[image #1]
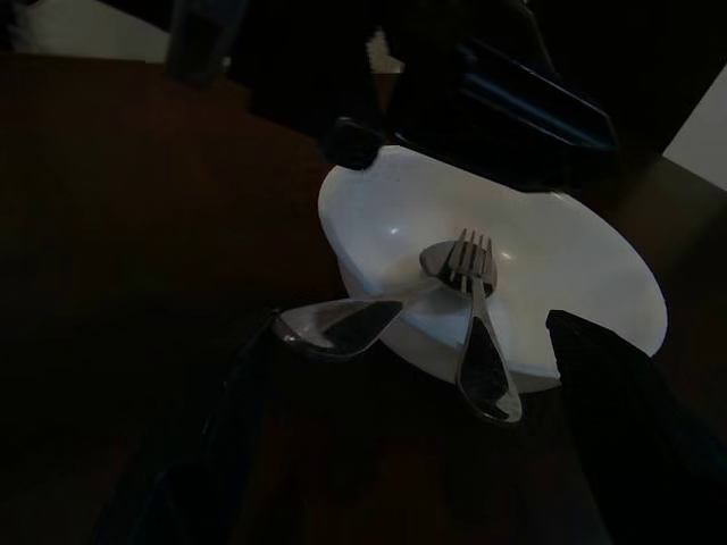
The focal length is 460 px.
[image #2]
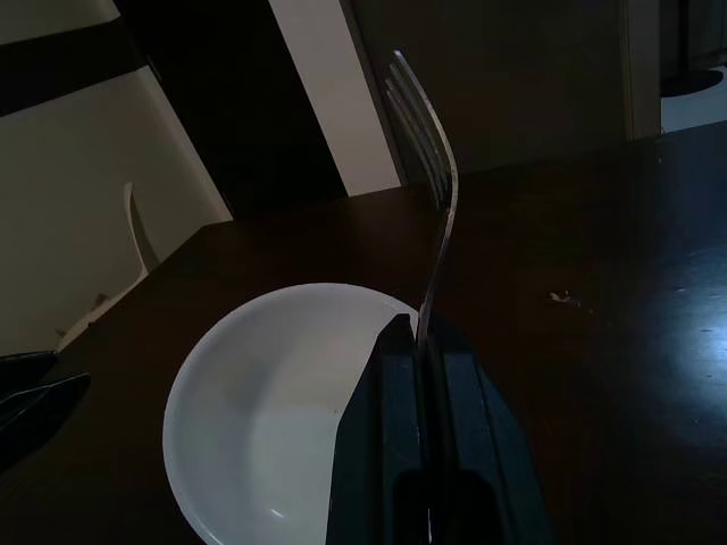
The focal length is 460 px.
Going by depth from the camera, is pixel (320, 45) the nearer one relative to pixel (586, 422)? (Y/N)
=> N
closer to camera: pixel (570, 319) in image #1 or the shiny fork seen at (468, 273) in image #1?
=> pixel (570, 319) in image #1
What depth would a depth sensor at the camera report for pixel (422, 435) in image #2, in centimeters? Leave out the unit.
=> 6.9
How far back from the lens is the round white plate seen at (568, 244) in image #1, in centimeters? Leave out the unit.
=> 24.5
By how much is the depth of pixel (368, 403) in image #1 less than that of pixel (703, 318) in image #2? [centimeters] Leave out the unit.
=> 9.2
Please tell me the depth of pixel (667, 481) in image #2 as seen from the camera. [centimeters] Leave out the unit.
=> 20.7
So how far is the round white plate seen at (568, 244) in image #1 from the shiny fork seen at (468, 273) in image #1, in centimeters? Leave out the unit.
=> 7.1
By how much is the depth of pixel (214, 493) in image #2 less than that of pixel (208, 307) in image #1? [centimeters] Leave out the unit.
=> 3.2
